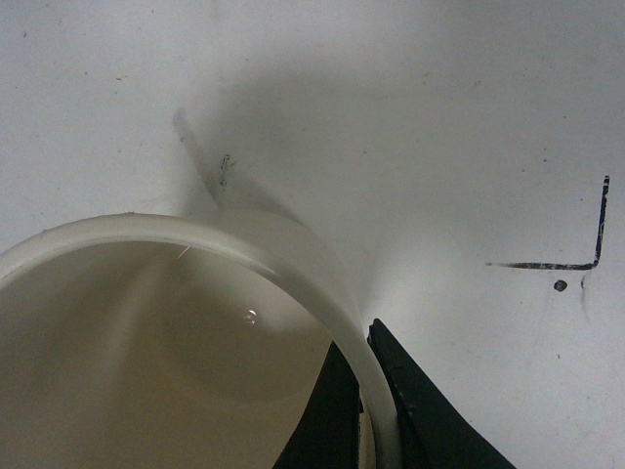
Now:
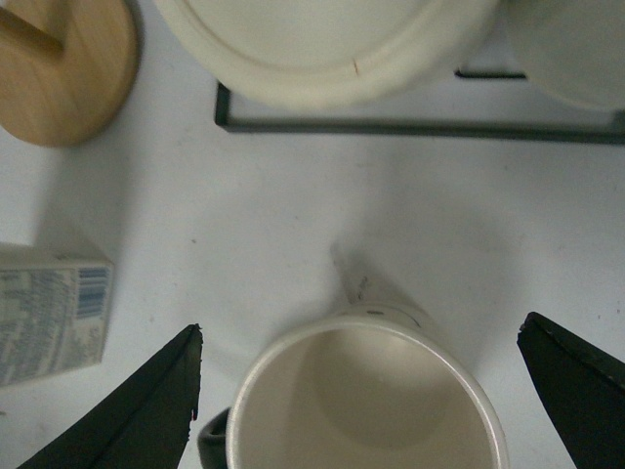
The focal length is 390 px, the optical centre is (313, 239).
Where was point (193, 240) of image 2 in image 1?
out of view
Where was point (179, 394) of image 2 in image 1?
on the gripper
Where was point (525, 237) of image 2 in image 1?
[432, 75]
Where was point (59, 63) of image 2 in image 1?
out of view
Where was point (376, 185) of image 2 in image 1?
[227, 17]
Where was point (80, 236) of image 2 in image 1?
out of view
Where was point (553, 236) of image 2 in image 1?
[466, 70]
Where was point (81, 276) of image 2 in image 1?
out of view
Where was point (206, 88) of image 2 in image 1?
out of view
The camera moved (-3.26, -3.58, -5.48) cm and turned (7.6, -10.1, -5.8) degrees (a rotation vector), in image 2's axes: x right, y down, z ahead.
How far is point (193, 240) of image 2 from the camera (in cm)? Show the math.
Same point in image 1: out of view, so can't triangulate
Depth by eye ≈ 24.2 cm
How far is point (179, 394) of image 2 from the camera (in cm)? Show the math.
Same point in image 1: it moves with the camera, so can't triangulate
Depth by eye ≈ 8.5 cm
